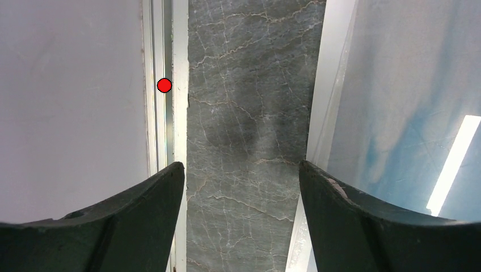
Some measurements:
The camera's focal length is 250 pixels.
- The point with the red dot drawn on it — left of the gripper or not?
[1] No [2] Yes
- 2
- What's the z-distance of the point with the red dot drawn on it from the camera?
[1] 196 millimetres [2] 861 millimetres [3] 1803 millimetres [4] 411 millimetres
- 1
